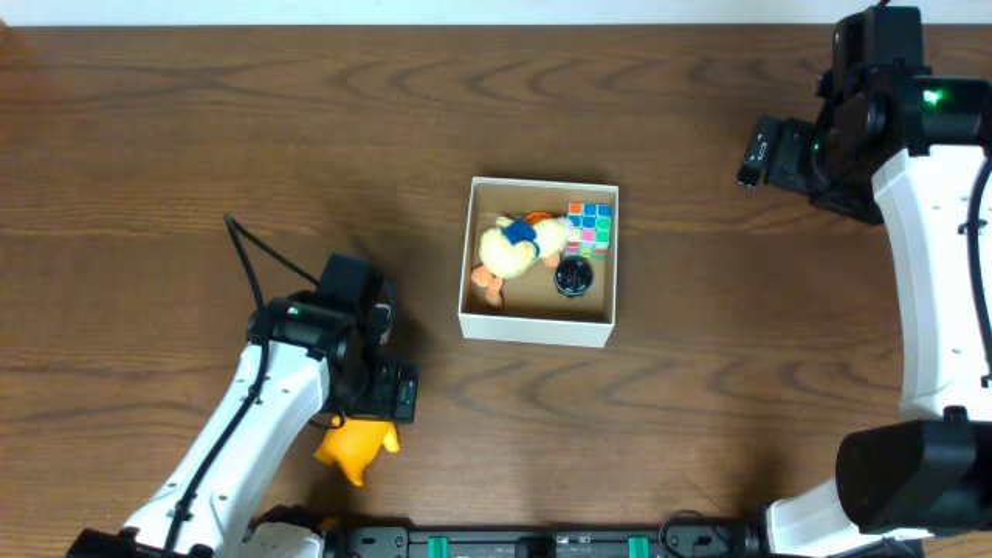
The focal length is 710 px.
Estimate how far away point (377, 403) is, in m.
0.73
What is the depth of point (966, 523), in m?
0.46
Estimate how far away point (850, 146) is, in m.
0.52
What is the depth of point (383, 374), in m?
0.74
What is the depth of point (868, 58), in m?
0.54
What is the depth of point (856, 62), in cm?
55.6
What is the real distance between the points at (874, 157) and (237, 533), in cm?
50.3
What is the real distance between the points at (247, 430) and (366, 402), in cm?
24.9
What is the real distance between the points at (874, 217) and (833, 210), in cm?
4.1
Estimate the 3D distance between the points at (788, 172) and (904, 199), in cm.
19.1
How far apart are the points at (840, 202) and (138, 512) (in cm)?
61.6
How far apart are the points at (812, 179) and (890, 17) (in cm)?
14.7
